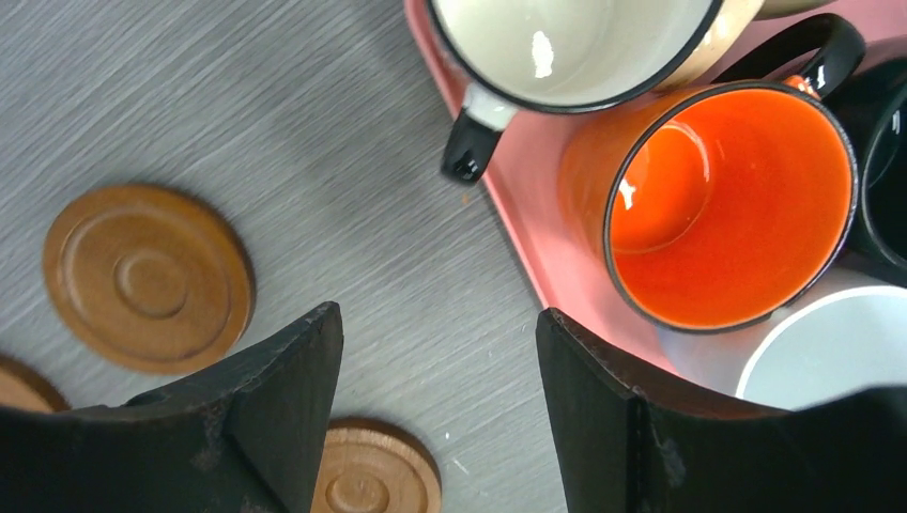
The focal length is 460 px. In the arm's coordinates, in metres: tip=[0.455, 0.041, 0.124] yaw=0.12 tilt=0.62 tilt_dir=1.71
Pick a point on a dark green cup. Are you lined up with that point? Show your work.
Dark green cup: pixel (867, 102)
Spot straight below the gripper: (445, 247)
Gap right in the picture ~ 0.149 m
Gap up in the picture ~ 0.069 m
Picture right, in the arm's axes = (cos(yaw), sin(yaw)) = (cos(0.12), sin(0.12)) = (0.993, 0.120)
Picture up, in the arm's axes = (-sin(yaw), cos(yaw)) = (-0.120, 0.993)
Move = gap right * picture right + gap up * picture up = 0.149 * (0.993, 0.120) + 0.069 * (-0.120, 0.993) = (0.140, 0.086) m
Target = tip + move = (0.455, 0.041) + (0.140, 0.086) = (0.595, 0.127) m
Length of the move = sqrt(0.140**2 + 0.086**2) = 0.164 m
Lined up (within 0.02 m)? 0.164 >= 0.02, so no
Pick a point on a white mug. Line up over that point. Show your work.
White mug: pixel (578, 72)
Spot straight below the gripper: (445, 247)
Gap right in the picture ~ 0.046 m
Gap up in the picture ~ 0.077 m
Picture right, in the arm's axes = (cos(yaw), sin(yaw)) = (cos(0.12), sin(0.12)) = (0.993, 0.120)
Picture up, in the arm's axes = (-sin(yaw), cos(yaw)) = (-0.120, 0.993)
Move = gap right * picture right + gap up * picture up = 0.046 * (0.993, 0.120) + 0.077 * (-0.120, 0.993) = (0.036, 0.082) m
Target = tip + move = (0.455, 0.041) + (0.036, 0.082) = (0.491, 0.123) m
Length of the move = sqrt(0.036**2 + 0.082**2) = 0.090 m
Lined up to begin with (within 0.02 m)? 0.090 >= 0.02, so no
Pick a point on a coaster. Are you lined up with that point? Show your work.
Coaster: pixel (145, 261)
Spot straight below the gripper: (445, 247)
Gap right in the picture ~ -0.161 m
Gap up in the picture ~ -0.005 m
Picture right, in the arm's axes = (cos(yaw), sin(yaw)) = (cos(0.12), sin(0.12)) = (0.993, 0.120)
Picture up, in the arm's axes = (-sin(yaw), cos(yaw)) = (-0.120, 0.993)
Move = gap right * picture right + gap up * picture up = -0.161 * (0.993, 0.120) + (-0.005) * (-0.120, 0.993) = (-0.159, -0.024) m
Target = tip + move = (0.455, 0.041) + (-0.159, -0.024) = (0.296, 0.017) m
Length of the move = sqrt((-0.159)**2 + (-0.024)**2) = 0.161 m
Lined up (within 0.02 m)? 0.161 >= 0.02, so no
